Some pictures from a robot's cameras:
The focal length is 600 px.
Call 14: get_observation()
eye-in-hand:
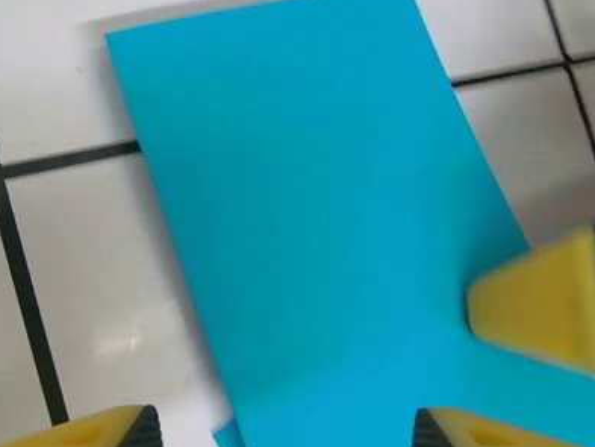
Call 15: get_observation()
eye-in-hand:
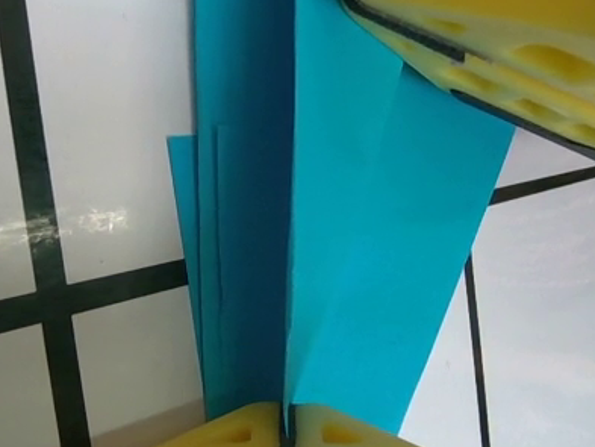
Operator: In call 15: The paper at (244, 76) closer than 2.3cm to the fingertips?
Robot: nope
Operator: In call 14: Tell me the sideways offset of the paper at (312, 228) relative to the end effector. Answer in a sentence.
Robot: The lateral move that lines the hand up with the paper at (312, 228) is 0.7cm to the right.
